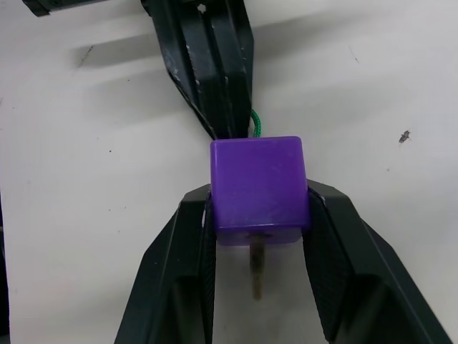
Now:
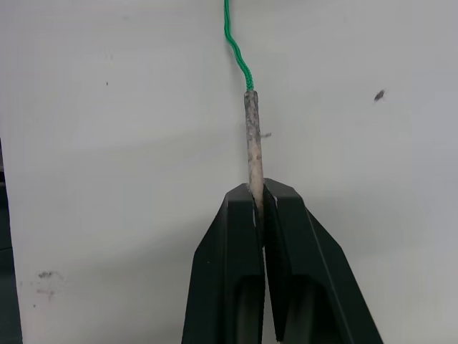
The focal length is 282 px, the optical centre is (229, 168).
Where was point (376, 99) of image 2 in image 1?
[400, 141]
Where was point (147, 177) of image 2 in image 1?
hidden
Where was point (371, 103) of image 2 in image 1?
[396, 144]
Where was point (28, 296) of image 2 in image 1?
out of view
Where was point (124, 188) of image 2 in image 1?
[130, 267]
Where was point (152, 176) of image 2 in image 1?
hidden
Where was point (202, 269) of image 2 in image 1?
on the gripper
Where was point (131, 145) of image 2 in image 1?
[137, 216]
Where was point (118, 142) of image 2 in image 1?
[123, 215]
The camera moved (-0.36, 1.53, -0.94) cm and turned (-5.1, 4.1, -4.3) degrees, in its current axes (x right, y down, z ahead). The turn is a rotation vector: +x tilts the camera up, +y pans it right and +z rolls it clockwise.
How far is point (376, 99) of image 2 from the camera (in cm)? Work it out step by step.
Match in image 1: (400, 141)
Lens distortion: small
With the camera's turn undone = (400, 141) rotated by (5.1, -4.1, 4.3) degrees = (377, 129)
Disparity in y = 129 - 99 = 30 px
Pixels from centre = 129 - 168 = -39 px
Depth = (focal length × move down - pixels from centre × move ahead) / disparity = (282 × 1.53 - (-39) × (-0.94)) / 30 = (431.46 - 36.66) / 30 = 394.8 / 30 = 13.2 cm
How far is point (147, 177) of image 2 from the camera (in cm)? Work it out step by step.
Match in image 1: hidden, so can't triangulate
Depth by eye ≈ 10.9 cm
